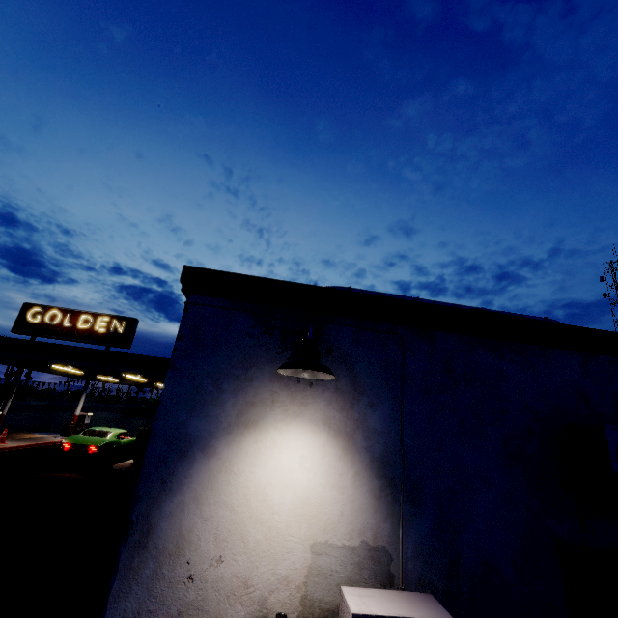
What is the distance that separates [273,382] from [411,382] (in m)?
1.34

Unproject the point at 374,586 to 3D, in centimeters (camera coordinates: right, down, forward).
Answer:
(52, 220, 245)

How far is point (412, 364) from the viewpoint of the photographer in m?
3.09

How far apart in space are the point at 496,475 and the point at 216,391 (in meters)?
2.67

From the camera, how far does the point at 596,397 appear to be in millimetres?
3217

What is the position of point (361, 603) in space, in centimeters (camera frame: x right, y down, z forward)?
(37, 208, 218)

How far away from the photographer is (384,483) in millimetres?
2701

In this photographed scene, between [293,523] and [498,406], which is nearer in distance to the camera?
[293,523]

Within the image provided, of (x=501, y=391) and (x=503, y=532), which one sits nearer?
(x=503, y=532)

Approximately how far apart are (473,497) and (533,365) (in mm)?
1491

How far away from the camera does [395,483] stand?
2.71 metres

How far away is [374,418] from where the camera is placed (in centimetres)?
287

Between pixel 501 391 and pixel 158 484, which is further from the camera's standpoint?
pixel 501 391

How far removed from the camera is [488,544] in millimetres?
2646

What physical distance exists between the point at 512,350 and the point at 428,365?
38.6 inches

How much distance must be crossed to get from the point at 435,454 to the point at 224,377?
205 cm

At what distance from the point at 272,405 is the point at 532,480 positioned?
2.51 m

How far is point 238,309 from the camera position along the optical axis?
303 centimetres

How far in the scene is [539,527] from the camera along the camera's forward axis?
2.74 metres

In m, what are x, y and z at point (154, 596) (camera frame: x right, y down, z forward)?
(-1.13, 2.11, 2.27)

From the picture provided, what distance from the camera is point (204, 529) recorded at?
2.43 m
